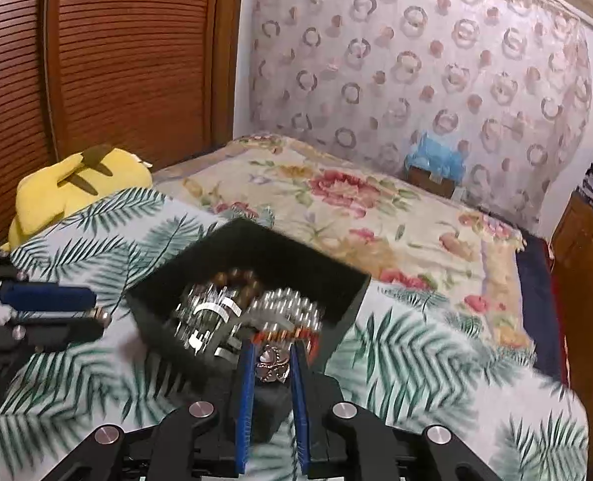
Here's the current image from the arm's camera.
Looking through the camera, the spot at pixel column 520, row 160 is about 60 inches away.
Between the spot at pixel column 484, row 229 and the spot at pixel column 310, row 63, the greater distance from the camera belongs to the spot at pixel column 310, row 63.
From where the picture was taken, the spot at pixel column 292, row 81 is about 77 inches away.
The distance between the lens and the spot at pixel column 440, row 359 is 9 inches.
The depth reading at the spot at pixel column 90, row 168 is 24 inches.
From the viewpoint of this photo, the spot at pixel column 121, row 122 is 34 inches away.
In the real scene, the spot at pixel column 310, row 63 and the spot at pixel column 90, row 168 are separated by 68 inches, point to point.
